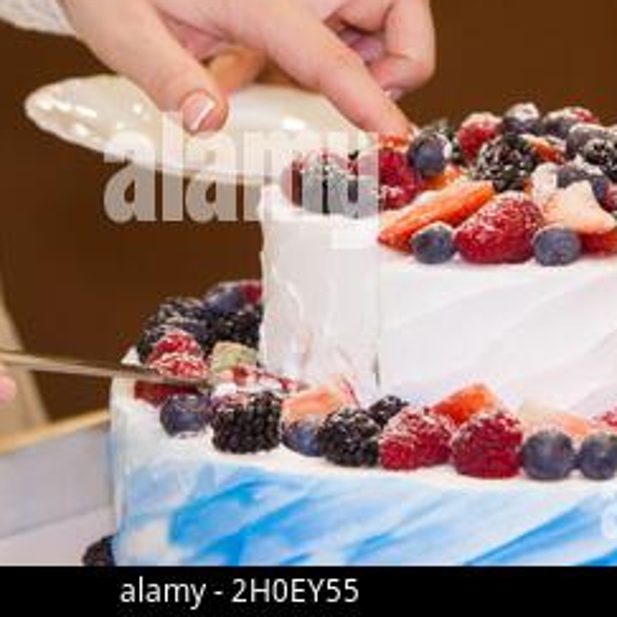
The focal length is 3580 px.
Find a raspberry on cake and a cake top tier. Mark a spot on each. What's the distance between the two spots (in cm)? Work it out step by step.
Raspberry on cake: pixel (415, 440), depth ~ 108.6 cm
Cake top tier: pixel (531, 186), depth ~ 115.8 cm
Gap across the image ~ 8.8 cm
Depth gap = 115.8 - 108.6 = 7.2 cm
Distance = sqrt(gap across the image**2 + depth gap**2) = sqrt(8.8**2 + 7.2**2) = 11.4 cm
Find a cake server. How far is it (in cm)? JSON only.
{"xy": [24, 366], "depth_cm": 114.1}
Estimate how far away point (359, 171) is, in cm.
117.7
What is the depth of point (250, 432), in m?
1.11
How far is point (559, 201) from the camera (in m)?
1.13
